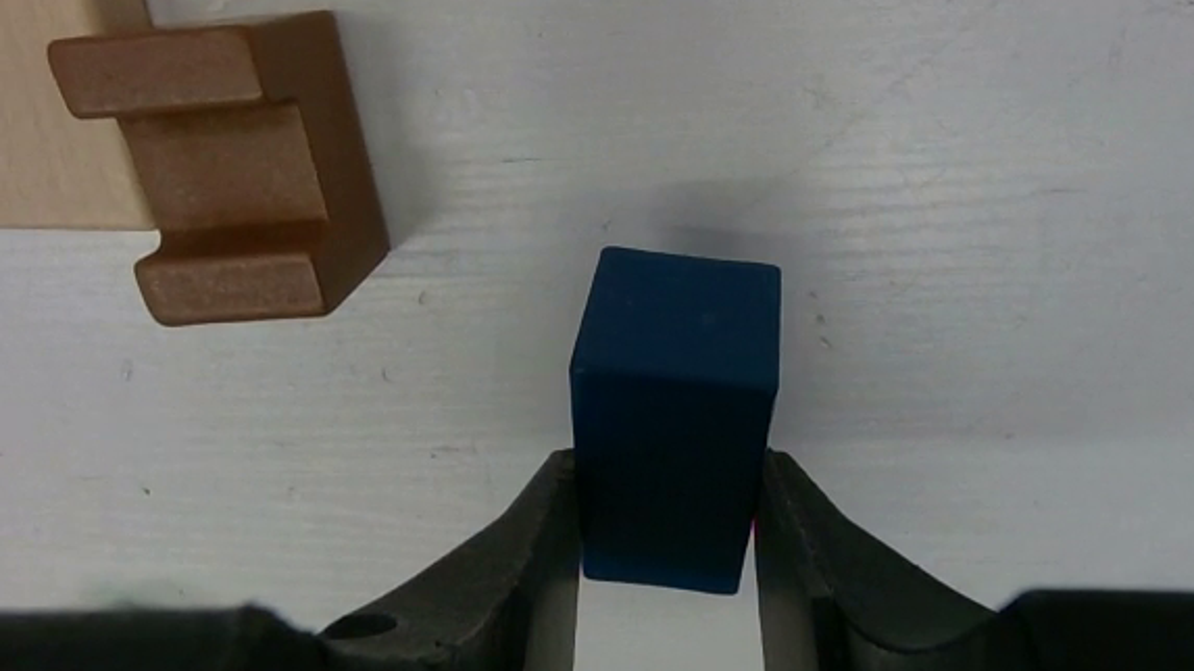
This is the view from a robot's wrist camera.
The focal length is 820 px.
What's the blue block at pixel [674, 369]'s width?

3.0 centimeters

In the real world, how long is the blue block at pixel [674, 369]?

5.9 centimeters

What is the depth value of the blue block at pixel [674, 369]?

12.1 centimeters

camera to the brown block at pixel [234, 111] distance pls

12.1 centimeters

